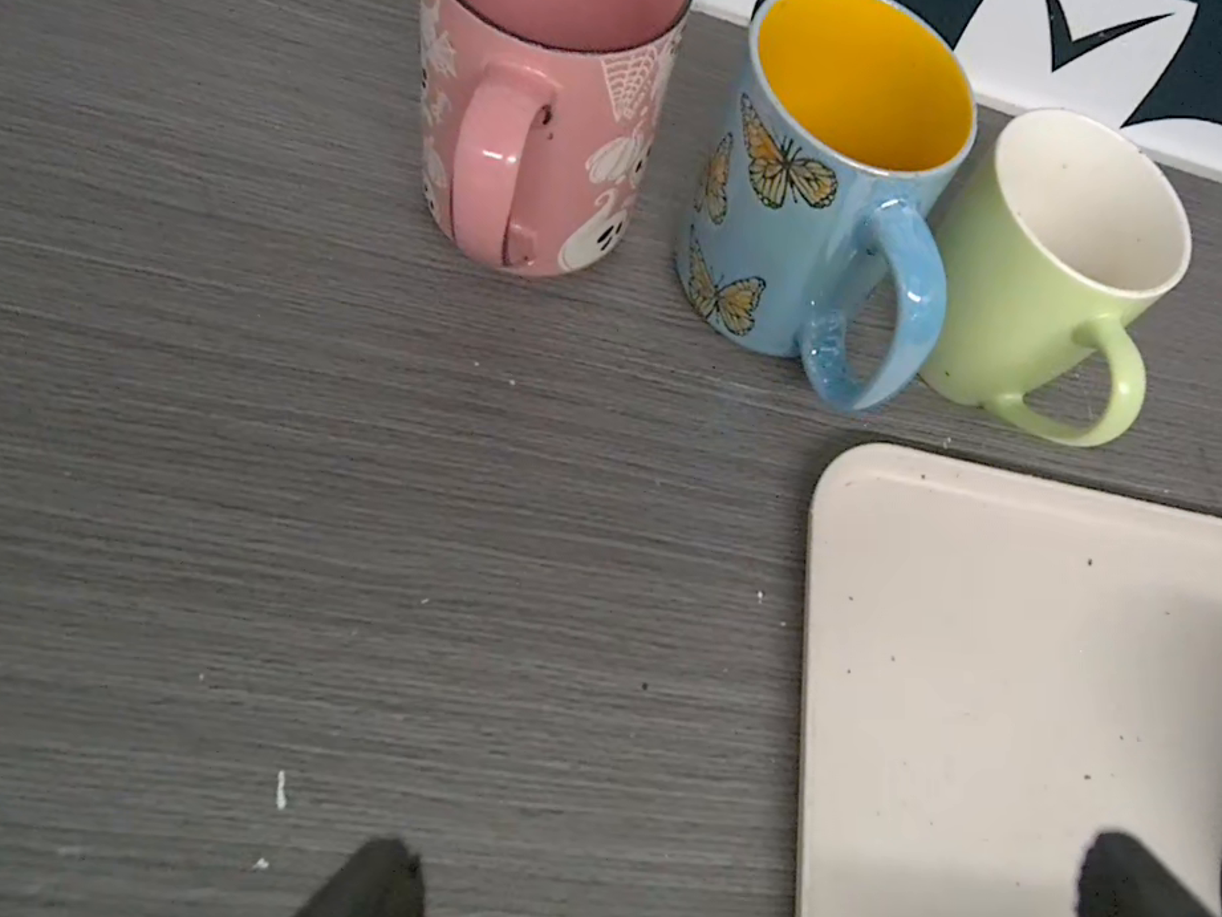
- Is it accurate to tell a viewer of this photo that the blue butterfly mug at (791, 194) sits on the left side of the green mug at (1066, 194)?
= yes
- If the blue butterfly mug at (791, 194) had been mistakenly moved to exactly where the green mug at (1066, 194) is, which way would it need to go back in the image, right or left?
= left
